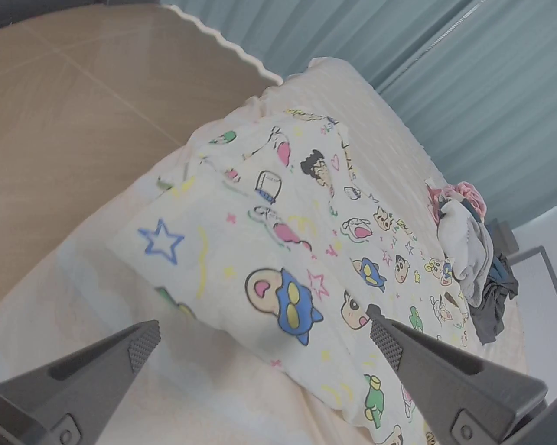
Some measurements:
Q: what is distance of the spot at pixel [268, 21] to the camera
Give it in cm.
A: I'd say 112.9 cm.
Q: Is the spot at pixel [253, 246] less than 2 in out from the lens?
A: No
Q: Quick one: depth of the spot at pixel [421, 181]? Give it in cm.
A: Looks like 67.8 cm.
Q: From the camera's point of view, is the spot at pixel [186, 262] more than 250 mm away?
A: No
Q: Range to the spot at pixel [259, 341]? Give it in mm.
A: Its depth is about 121 mm.
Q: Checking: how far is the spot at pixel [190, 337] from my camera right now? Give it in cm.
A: Roughly 11.0 cm from the viewpoint.
